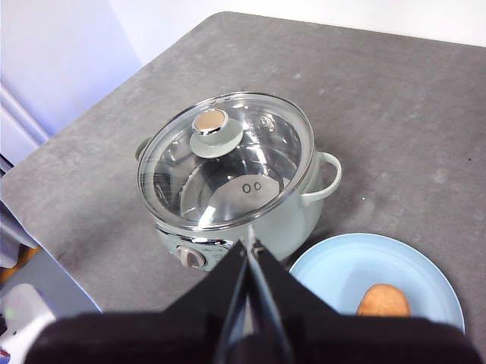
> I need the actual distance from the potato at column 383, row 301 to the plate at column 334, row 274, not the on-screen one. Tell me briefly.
8.9 centimetres or so.
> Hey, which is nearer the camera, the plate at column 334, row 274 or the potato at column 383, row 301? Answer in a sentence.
The potato is closer.
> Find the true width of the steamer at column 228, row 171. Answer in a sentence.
I'd put it at 23.4 centimetres.
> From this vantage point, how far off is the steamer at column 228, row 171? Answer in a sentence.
I'd say 55.6 centimetres.
